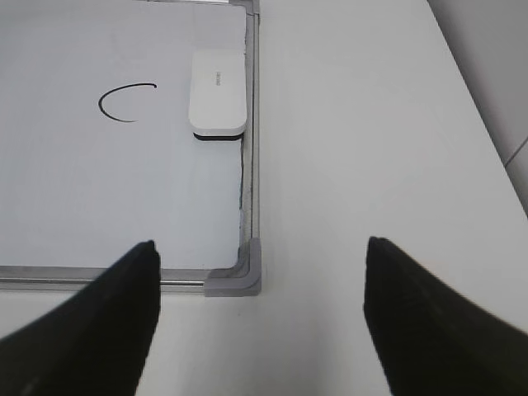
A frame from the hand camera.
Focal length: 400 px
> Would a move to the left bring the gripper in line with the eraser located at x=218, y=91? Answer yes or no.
Yes
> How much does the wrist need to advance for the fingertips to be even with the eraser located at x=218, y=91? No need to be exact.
It's 36 cm.
